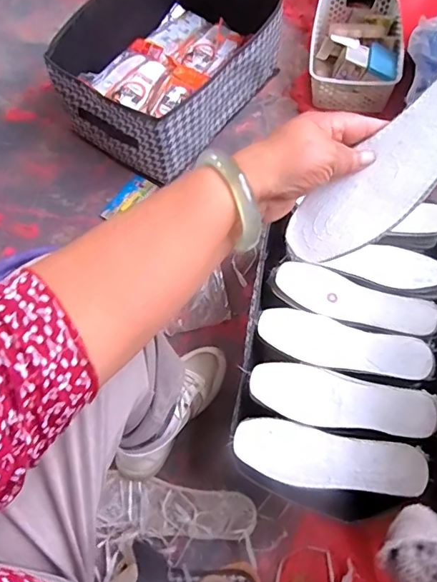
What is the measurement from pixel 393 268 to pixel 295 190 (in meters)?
0.41

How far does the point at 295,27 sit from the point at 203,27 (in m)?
0.24

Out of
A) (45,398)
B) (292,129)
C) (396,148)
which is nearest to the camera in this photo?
(45,398)

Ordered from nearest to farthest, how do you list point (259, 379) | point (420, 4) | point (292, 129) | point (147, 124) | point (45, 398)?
1. point (45, 398)
2. point (292, 129)
3. point (259, 379)
4. point (147, 124)
5. point (420, 4)

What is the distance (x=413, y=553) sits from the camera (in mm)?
260

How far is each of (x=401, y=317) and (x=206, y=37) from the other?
2.685ft

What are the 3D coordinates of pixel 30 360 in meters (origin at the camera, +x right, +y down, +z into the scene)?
(-0.106, 0.039, 0.268)

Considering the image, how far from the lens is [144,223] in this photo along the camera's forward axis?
0.30 m

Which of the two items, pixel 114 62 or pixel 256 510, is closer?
pixel 256 510

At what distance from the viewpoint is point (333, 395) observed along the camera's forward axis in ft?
1.97

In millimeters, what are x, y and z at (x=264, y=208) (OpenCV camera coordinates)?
(34, -60, 336)

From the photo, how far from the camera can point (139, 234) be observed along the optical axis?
0.30 meters

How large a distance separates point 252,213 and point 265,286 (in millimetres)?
370

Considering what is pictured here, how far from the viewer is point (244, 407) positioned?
604 millimetres

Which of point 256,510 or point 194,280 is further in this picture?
point 256,510

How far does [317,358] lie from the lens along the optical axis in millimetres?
637

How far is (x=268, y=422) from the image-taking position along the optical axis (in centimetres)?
59.6

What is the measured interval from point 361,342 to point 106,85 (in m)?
0.78

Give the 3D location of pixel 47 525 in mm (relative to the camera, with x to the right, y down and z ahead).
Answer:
(-141, 194, 391)

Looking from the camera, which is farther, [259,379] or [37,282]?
[259,379]

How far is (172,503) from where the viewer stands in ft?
2.41

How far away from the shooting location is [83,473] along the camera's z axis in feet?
1.30

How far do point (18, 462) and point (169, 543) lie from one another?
51.8 cm
